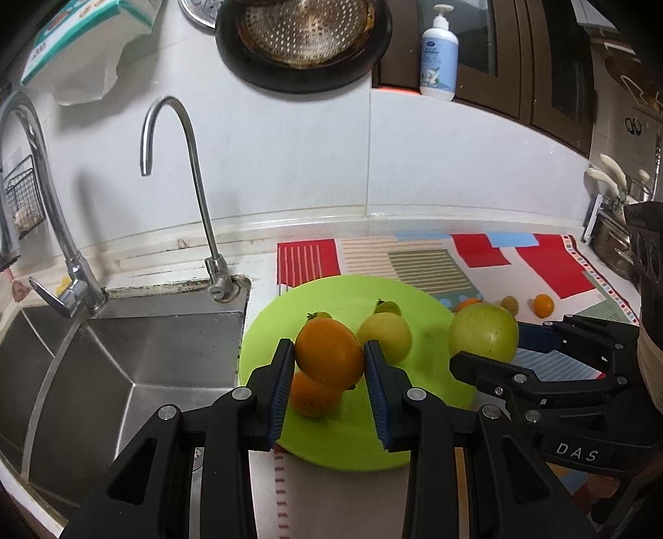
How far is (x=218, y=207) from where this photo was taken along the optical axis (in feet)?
1.173

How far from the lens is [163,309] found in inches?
12.43

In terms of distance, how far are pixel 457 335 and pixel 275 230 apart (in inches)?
12.23

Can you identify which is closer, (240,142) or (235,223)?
(240,142)

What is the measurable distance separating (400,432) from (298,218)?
0.360 metres

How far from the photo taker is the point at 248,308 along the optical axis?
30.0 cm

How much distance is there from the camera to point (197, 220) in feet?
1.194

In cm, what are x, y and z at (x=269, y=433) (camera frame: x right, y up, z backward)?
(-1.8, -4.6, -6.6)

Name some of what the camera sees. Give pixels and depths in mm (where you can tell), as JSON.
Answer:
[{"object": "lime green plate", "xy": [344, 294], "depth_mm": 293}, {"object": "dark pan", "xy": [303, 42]}, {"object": "pale yellow fruit", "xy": [384, 336]}, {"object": "steel sink", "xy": [124, 357], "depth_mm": 347}]

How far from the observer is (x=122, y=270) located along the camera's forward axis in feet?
1.203

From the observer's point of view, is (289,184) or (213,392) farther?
(213,392)

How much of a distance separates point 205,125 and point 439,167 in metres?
0.365

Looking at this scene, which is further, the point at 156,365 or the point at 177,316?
the point at 156,365

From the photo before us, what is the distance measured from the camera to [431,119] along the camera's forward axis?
30.7 cm

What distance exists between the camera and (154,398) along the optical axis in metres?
0.382

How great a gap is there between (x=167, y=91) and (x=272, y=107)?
0.535 ft

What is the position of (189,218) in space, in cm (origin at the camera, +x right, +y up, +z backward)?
(-22.5, 10.2, -35.9)

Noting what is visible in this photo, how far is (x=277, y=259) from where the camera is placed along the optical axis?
14.64 inches
